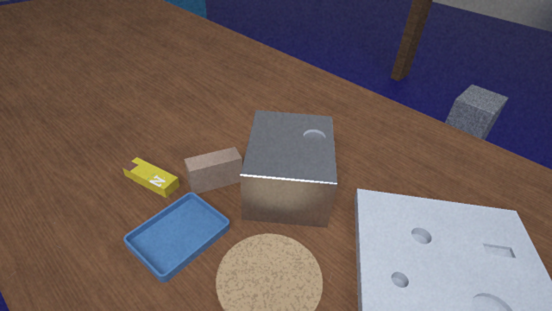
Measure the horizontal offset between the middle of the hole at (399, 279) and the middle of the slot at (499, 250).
11.3 cm
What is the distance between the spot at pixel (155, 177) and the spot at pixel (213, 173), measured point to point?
6.8 cm
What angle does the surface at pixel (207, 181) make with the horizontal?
90 deg
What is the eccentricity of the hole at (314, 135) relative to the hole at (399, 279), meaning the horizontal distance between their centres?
15.8 cm
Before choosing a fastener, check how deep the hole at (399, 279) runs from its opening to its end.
1.0 cm
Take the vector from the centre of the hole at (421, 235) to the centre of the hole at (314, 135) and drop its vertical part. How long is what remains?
14.1 cm
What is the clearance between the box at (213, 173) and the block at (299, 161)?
0.8 cm
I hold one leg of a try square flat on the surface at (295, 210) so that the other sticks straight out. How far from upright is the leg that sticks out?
90 deg
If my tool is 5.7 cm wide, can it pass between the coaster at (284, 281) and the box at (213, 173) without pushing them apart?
yes
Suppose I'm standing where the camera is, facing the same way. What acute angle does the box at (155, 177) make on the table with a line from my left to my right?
30 deg
